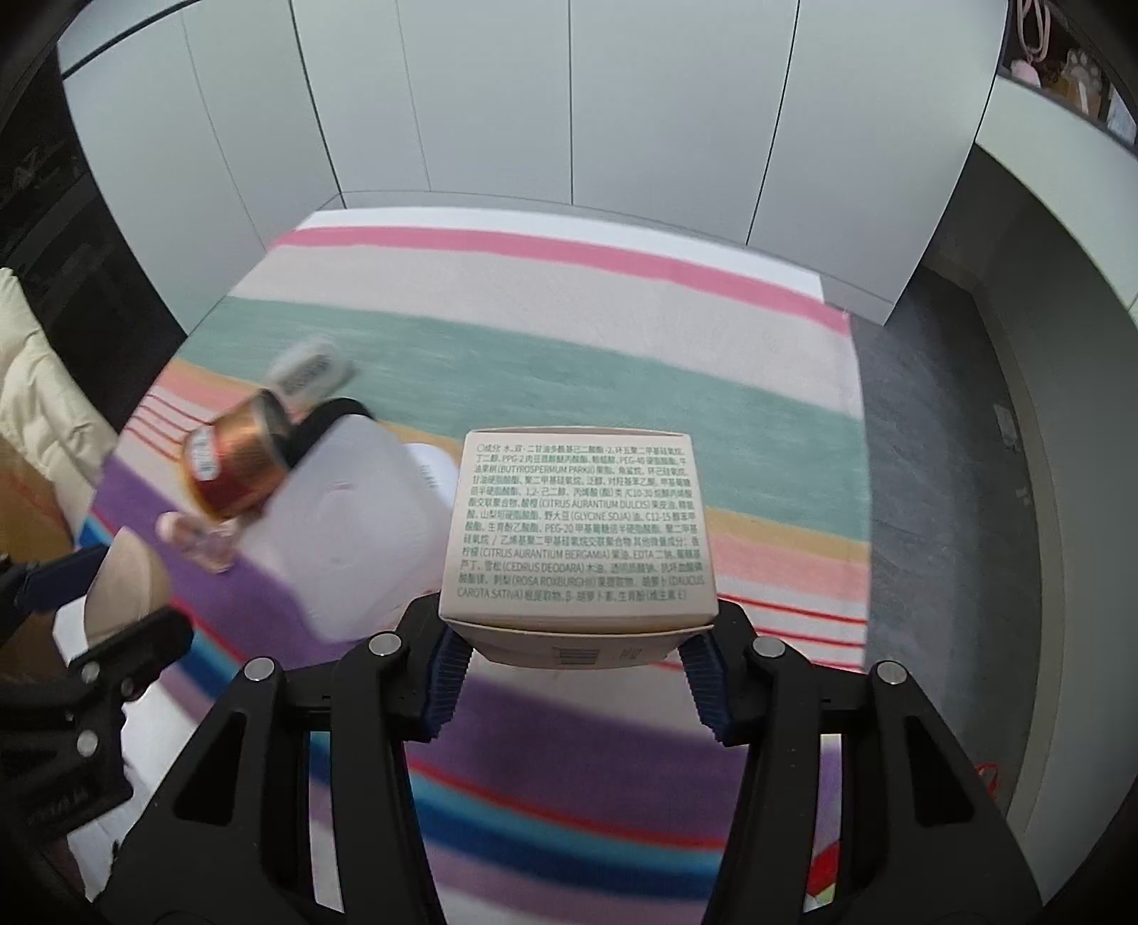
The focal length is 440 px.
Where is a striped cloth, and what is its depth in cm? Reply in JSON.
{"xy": [570, 795], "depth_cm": 14.1}
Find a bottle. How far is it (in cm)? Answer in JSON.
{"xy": [207, 544], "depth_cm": 18.3}
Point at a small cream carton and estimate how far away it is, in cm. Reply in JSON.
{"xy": [578, 557], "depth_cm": 8.2}
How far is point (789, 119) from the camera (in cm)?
63.7
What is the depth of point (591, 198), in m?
1.014
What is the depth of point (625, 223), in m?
1.041
